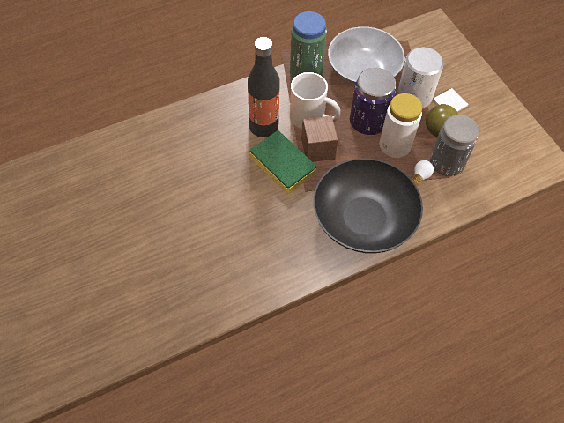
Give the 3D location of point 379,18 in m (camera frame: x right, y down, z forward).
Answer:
(0.413, -0.820, 2.802)

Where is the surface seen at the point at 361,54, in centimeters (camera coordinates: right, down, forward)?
(17.4, -34.3, 143.9)

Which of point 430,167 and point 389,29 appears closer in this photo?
point 430,167

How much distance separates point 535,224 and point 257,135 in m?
1.369

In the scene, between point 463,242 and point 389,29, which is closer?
point 389,29

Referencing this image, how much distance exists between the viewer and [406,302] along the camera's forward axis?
2.148m

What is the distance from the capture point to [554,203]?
235.2 centimetres

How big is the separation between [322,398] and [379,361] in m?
0.215

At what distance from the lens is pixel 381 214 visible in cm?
123.6

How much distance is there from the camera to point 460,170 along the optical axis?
1271mm

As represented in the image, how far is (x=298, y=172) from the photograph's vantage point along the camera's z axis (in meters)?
1.252

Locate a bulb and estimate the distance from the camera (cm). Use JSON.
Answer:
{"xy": [422, 171], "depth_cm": 125.5}

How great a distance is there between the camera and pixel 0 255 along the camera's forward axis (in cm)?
118.4

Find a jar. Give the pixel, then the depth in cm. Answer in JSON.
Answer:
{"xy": [454, 145], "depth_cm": 120.4}

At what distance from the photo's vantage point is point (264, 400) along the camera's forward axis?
77.95 inches

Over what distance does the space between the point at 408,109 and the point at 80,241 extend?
64.3cm

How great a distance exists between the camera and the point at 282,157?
1269 millimetres

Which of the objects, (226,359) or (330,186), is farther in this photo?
(226,359)

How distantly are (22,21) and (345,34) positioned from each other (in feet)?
6.063
